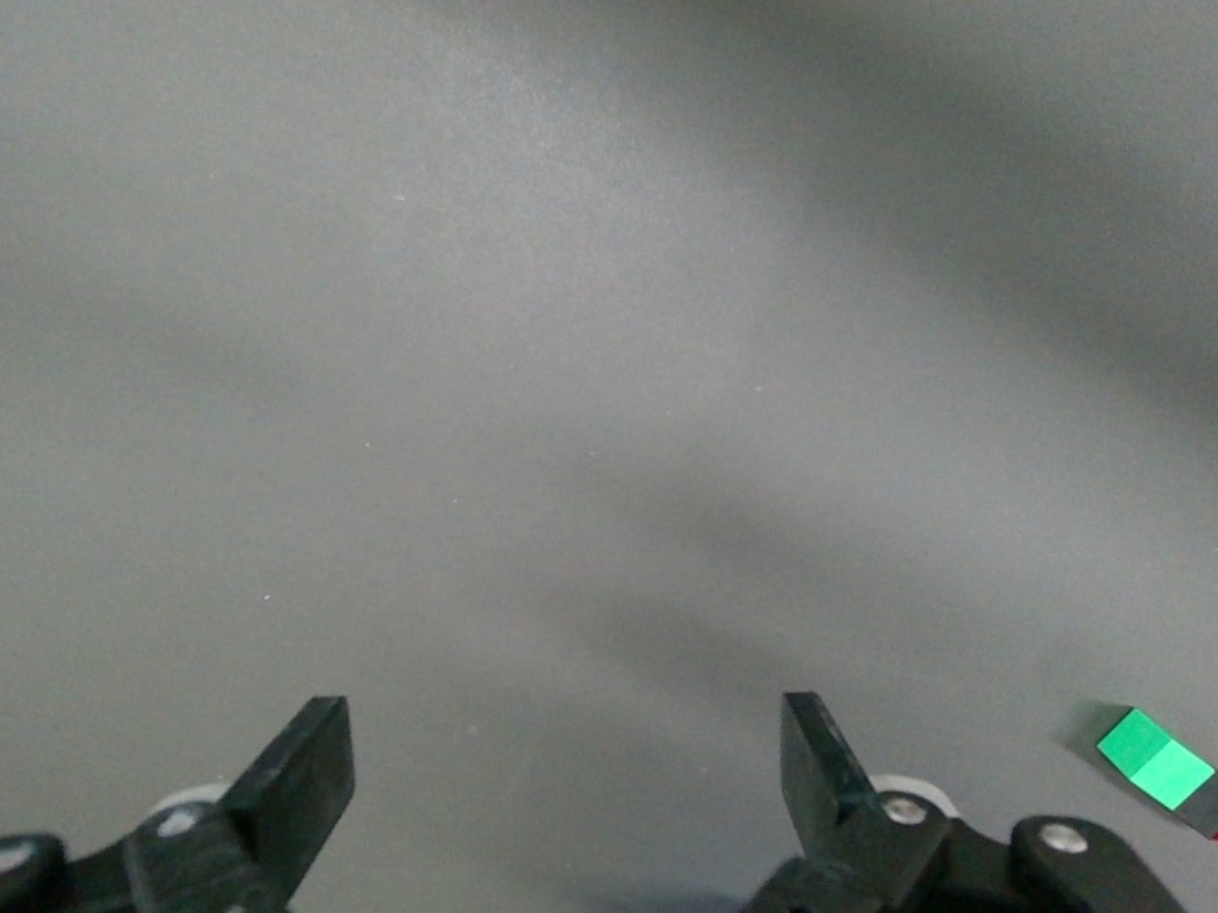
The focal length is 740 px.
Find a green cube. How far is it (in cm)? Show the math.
Pixel: (1139, 746)
Opposite edges: (1135, 785), (1172, 738)
Apparent span = sqrt((1172 - 1135)^2 + (785 - 738)^2) = 60 px
True span: about 3.6 cm
Depth = focal length * true span / apparent span = 740 * 3.6 / 60 = 44.4 cm
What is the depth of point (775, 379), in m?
0.434
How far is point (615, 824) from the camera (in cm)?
50.0
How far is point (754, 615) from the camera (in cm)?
46.5
